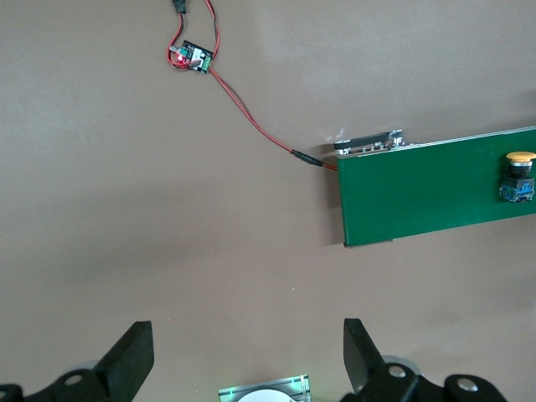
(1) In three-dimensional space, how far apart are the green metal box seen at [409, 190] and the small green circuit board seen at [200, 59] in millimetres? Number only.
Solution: 393
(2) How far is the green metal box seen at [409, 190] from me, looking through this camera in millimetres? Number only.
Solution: 525
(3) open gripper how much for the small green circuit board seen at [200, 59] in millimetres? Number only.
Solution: 50
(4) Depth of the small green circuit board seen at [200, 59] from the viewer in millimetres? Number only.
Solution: 507
